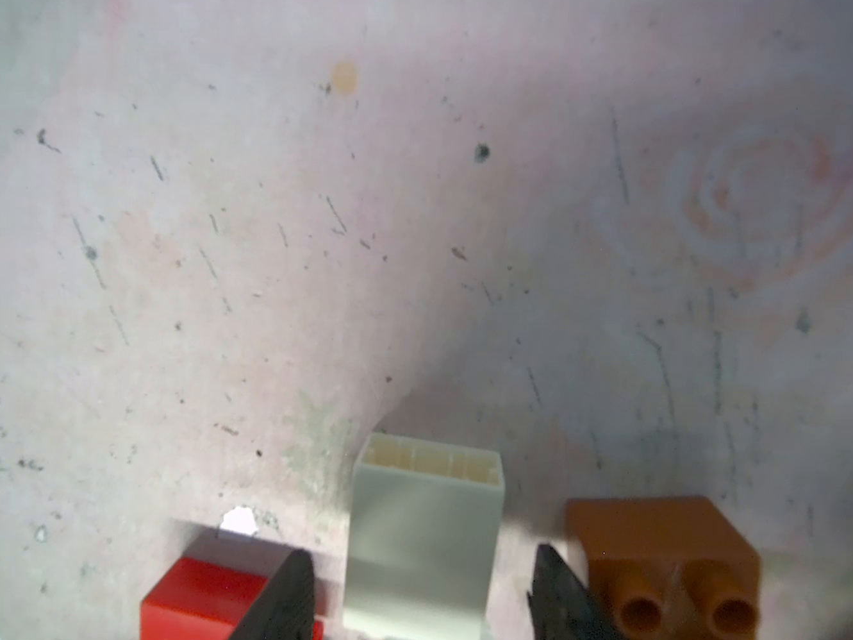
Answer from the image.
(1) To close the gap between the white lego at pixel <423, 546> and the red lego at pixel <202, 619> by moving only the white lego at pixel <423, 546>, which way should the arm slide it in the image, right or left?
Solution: left
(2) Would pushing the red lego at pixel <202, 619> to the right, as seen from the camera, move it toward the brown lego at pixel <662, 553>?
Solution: yes
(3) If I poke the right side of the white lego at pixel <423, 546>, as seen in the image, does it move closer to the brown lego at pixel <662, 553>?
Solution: no
